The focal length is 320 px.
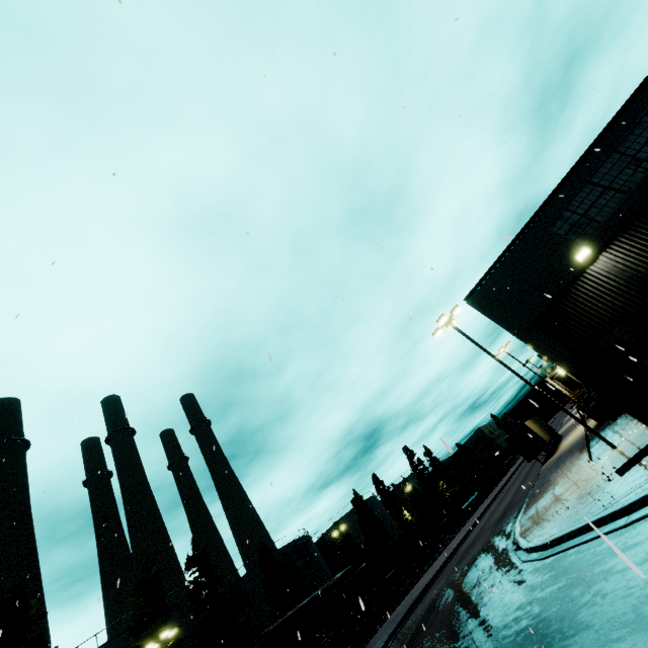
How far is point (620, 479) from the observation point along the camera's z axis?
10.7 meters

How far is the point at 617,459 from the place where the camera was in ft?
39.0

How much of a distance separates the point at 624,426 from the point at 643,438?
8.61 m

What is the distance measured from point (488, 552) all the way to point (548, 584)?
486 inches

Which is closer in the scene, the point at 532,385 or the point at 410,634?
the point at 532,385

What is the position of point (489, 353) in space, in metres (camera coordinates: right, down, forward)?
(9.44, 1.70, 18.48)

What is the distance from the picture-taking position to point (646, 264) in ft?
36.7

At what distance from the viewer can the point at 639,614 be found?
5.50 meters

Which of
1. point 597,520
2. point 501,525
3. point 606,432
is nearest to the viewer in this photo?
point 597,520

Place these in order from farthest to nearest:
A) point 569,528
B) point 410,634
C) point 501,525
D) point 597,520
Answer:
point 501,525
point 410,634
point 569,528
point 597,520

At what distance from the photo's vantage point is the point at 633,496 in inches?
342

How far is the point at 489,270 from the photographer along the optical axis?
557 inches

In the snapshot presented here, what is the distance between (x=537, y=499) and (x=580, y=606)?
1429 cm

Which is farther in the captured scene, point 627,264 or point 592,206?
point 592,206

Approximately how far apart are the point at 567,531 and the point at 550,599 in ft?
9.73

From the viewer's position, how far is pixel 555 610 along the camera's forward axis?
25.7 feet

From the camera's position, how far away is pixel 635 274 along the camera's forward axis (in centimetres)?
1133

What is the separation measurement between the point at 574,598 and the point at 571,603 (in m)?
0.16

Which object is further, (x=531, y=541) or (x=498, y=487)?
(x=498, y=487)

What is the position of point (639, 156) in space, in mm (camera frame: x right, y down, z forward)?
(11522, -6121, 11836)

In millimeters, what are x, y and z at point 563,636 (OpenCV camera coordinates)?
(4948, 6455, 6695)

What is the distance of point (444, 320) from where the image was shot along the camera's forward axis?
64.7 feet

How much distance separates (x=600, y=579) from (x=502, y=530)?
17.1 m
